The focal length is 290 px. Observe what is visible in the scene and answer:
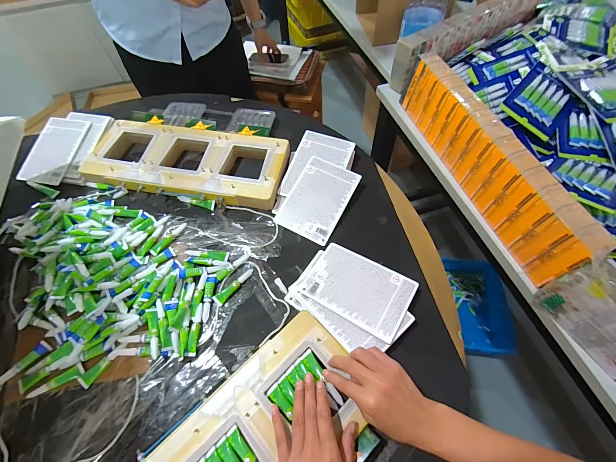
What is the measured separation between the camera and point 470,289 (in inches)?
49.83

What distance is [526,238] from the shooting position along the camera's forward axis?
488mm

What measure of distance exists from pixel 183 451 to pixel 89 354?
21.9cm

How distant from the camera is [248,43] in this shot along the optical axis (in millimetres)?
1125

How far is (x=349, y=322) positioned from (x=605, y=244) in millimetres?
365

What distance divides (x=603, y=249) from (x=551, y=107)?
0.339 m

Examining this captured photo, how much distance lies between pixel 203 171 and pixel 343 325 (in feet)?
1.357

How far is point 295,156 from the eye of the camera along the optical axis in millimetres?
636

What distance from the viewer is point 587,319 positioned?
1.349ft

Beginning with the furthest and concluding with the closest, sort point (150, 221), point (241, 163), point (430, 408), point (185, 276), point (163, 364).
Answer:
point (241, 163) > point (150, 221) > point (185, 276) > point (163, 364) > point (430, 408)

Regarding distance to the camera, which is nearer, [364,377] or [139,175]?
[364,377]

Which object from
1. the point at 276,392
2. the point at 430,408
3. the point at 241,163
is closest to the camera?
the point at 430,408

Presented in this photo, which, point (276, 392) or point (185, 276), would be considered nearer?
point (276, 392)

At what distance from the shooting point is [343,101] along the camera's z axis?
73.51 inches

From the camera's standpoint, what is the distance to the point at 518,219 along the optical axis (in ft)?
1.620

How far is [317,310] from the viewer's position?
0.477 metres

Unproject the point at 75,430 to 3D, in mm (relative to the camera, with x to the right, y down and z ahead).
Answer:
(-333, 286, 420)

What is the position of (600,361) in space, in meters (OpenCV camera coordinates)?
(0.423, 0.189, 0.424)

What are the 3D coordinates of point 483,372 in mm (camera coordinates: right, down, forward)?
(653, 527, 1091)

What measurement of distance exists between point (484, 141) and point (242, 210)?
0.473 meters

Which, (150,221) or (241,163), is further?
(241,163)

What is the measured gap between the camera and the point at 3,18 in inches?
62.64

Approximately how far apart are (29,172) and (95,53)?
1.790m
